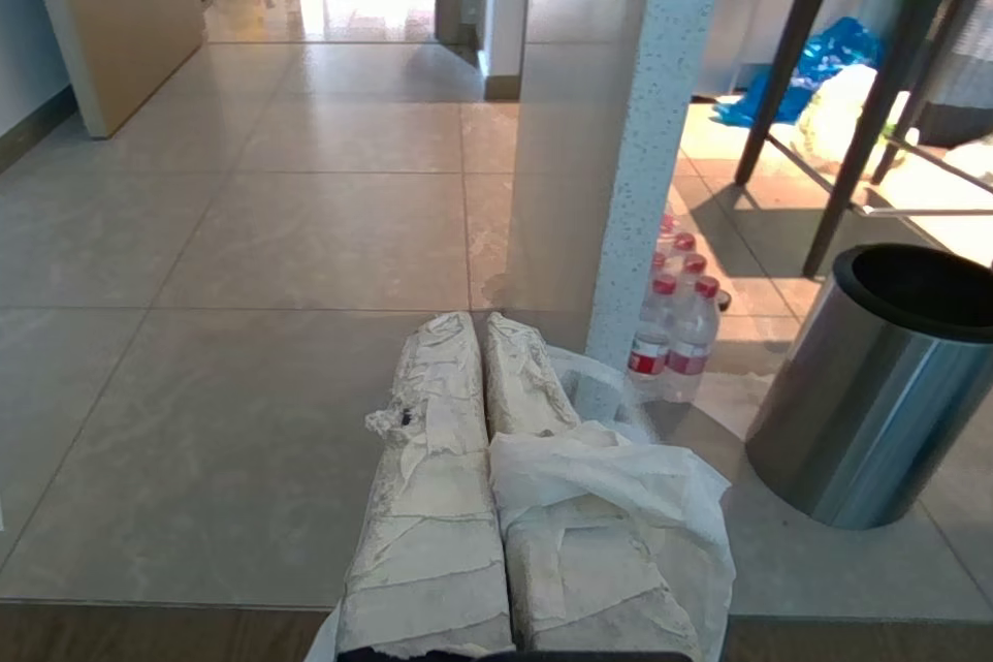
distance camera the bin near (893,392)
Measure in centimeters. I'd say 76.6 cm.
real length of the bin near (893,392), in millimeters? About 376 mm.
